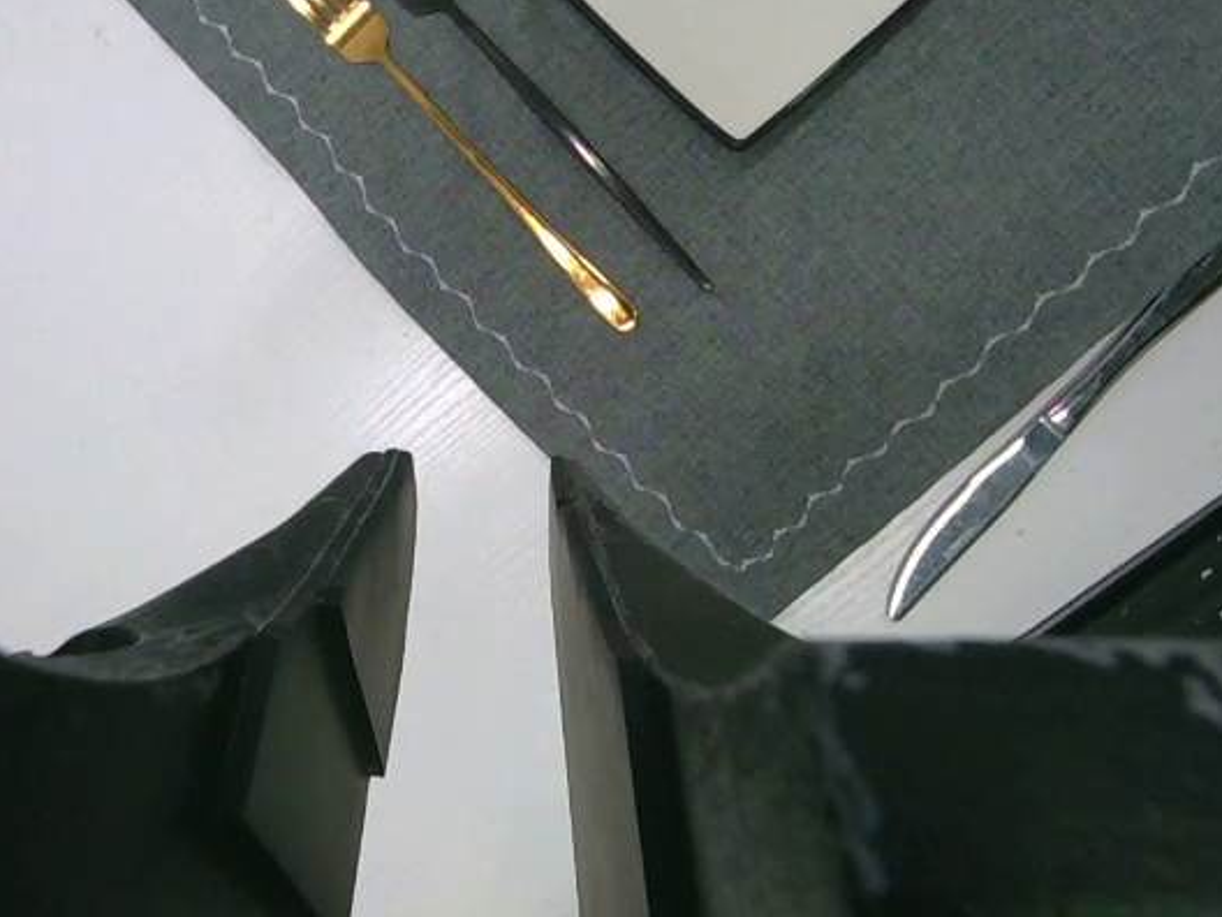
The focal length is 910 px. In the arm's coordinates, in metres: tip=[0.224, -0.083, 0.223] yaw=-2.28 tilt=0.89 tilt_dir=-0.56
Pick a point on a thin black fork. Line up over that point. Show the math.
Thin black fork: pixel (517, 84)
Where the gripper would land: (603, 402)
Offset right in the picture ~ -0.034 m
Offset up in the picture ~ 0.125 m
Picture right, in the arm's axes = (cos(yaw), sin(yaw)) = (cos(-2.28), sin(-2.28)) = (-0.651, -0.759)
Picture up, in the arm's axes = (-sin(yaw), cos(yaw)) = (0.759, -0.651)
Move = offset right * picture right + offset up * picture up = -0.034 * (-0.651, -0.759) + 0.125 * (0.759, -0.651) = (0.117, -0.056) m
Target = tip + move = (0.224, -0.083) + (0.117, -0.056) = (0.341, -0.139) m
Length of the move = sqrt(0.117**2 + (-0.056)**2) = 0.130 m
Lined up before moving (within 0.02 m)? 0.130 >= 0.02, so no
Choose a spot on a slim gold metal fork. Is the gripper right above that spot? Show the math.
Slim gold metal fork: pixel (450, 130)
Where the gripper would land: (603, 402)
Offset right in the picture ~ -0.062 m
Offset up in the picture ~ 0.109 m
Picture right, in the arm's axes = (cos(yaw), sin(yaw)) = (cos(-2.28), sin(-2.28)) = (-0.651, -0.759)
Picture up, in the arm's axes = (-sin(yaw), cos(yaw)) = (0.759, -0.651)
Move = offset right * picture right + offset up * picture up = -0.062 * (-0.651, -0.759) + 0.109 * (0.759, -0.651) = (0.123, -0.024) m
Target = tip + move = (0.224, -0.083) + (0.123, -0.024) = (0.347, -0.107) m
Length of the move = sqrt(0.123**2 + (-0.024)**2) = 0.125 m
Lined up (within 0.02 m)? 0.125 >= 0.02, so no
